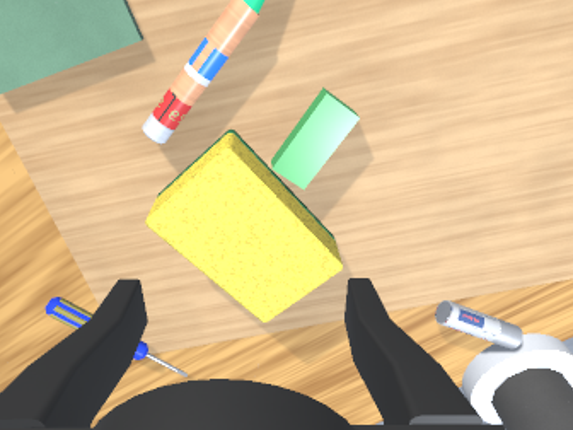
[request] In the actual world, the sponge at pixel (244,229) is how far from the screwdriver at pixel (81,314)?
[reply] ~144 mm
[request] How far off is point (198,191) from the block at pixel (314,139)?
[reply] ~69 mm
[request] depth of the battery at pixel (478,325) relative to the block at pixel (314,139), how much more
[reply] ~67 mm
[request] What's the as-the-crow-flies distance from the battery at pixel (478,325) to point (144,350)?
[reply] ~242 mm
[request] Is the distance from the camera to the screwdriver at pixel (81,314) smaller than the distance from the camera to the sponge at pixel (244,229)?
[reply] Nope
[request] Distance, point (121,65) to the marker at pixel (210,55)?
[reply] ~51 mm
